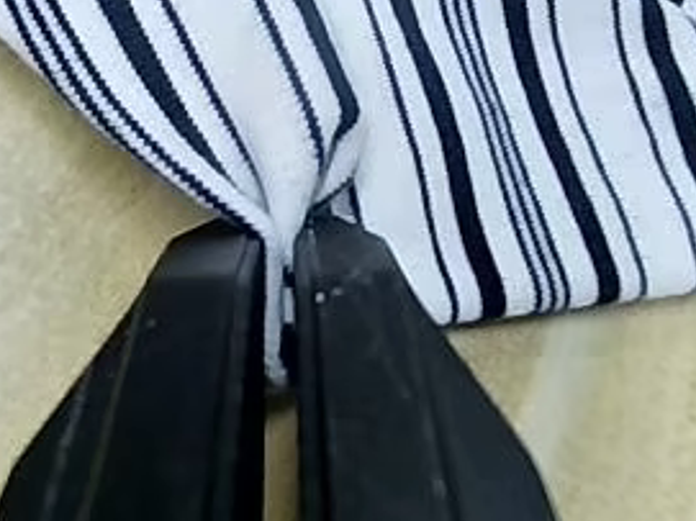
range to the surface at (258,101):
9.3 cm
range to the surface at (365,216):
9.9 cm
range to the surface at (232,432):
6.3 cm
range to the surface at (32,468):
6.3 cm
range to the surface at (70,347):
8.9 cm
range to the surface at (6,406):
8.3 cm
